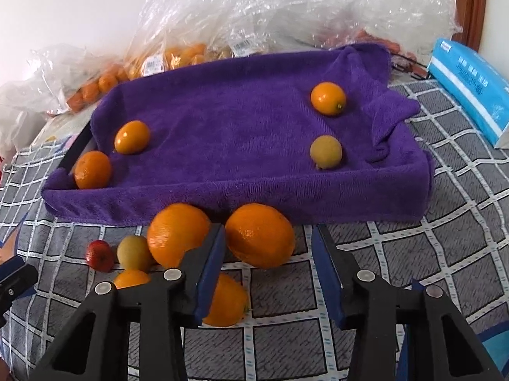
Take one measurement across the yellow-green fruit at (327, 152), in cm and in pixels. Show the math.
Real size: about 2.5 cm
Opposite edges: (309, 152), (343, 152)
Apparent size = 343 - 309 = 34 px
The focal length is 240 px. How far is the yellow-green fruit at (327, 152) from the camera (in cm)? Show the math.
Distance from the camera = focal length * real size / apparent size = 240 * 2.5 / 34 = 17.6 cm
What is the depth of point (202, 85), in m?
0.284
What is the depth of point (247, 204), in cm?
13.2
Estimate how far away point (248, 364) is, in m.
0.094
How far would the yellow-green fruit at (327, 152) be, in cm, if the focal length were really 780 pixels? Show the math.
Distance from the camera = focal length * real size / apparent size = 780 * 2.5 / 34 = 57.4 cm
